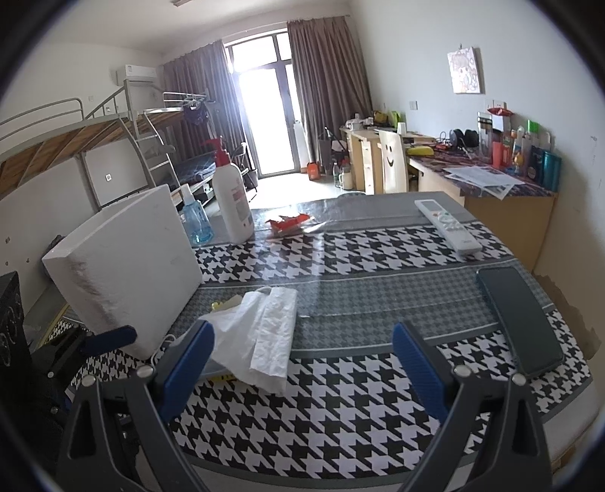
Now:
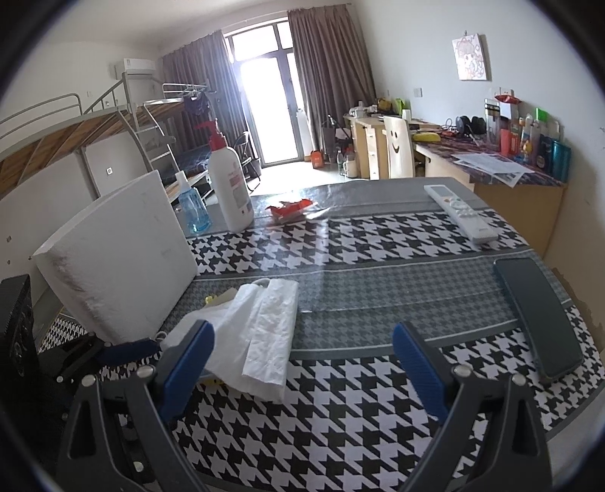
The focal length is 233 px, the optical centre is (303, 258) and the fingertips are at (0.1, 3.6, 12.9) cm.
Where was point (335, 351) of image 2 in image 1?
[330, 350]
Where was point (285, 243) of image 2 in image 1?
[284, 255]
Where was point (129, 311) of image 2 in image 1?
[141, 314]
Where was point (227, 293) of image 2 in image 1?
[232, 300]
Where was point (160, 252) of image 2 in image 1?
[169, 260]
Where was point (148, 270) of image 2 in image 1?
[158, 278]
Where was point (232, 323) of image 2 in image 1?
[240, 325]
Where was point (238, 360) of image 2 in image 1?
[246, 356]
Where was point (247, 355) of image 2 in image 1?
[254, 352]
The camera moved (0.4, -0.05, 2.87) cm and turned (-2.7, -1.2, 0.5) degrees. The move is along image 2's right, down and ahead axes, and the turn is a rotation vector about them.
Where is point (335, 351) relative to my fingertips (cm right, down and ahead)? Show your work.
Same point in image 1: (330, 350)
Lens distortion: small
With the camera's turn undone = (330, 350) rotated by (2.7, 1.2, -0.5) degrees = (335, 338)
Parallax in y = 338 - 351 = -13 px
Pixels from centre = 338 - 258 = 80 px
Depth = (focal length × move down - pixels from centre × move ahead) / parallax = (233 × (-0.05) - 80 × 2.87) / (-13) = (-11.65 - 229.6) / (-13) = -241.25 / (-13) = 18.6 cm
Right of the camera ≈ 2.7 cm
Down from the camera ≈ 7.9 cm
From the fingertips = (right, down, depth) - fingertips = (2.7, 7.9, 18.6) - (0.1, 3.6, 12.9) = (2.6, 4.3, 5.7) cm
Would closing now pinch that exact spot? no
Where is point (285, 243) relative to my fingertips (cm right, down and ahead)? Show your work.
Same point in image 1: (284, 255)
Lens distortion: small
With the camera's turn undone = (284, 255) rotated by (2.7, 1.2, -0.5) degrees = (289, 244)
Parallax in x = 289 - 285 = 4 px, too small to triangulate
Estimated depth ≈ 33.8 cm
Right of the camera = (x - centre x) × depth / focal length = (285 - 303) × 33.8 / 233 = -2.6 cm
Down from the camera = (y - centre y) × depth / focal length = (243 - 258) × 33.8 / 233 = -2.2 cm
From the fingertips = (right, down, depth) - fingertips = (-2.6, -2.2, 33.8) - (0.1, 3.6, 12.9) = (-2.7, -5.8, 20.9) cm
Would closing now pinch that exact spot? no
